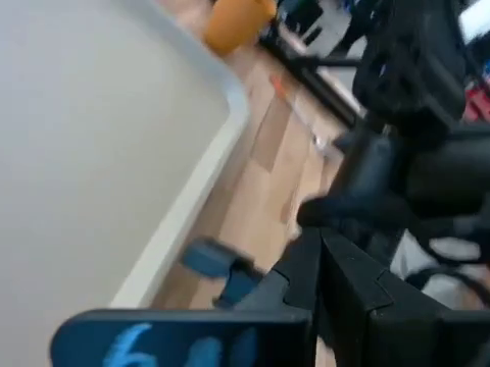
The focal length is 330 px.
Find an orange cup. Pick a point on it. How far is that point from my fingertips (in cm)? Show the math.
Where the fingertips would meet: at (322, 244), depth ≈ 11.0 cm
Orange cup: at (239, 20), depth ≈ 48.2 cm
Forward = object depth − fingertip depth = 48.2 − 11.0 = 37.2 cm
Right of the fingertips ≈ -8.7 cm
Down from the fingertips ≈ -26.2 cm
Total distance = √(forward² + right² + down²) = √(37.2² + (-8.7)² + (-26.2)²) = 46.3 cm
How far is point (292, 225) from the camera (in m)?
0.43
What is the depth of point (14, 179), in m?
0.24
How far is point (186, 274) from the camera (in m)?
0.29
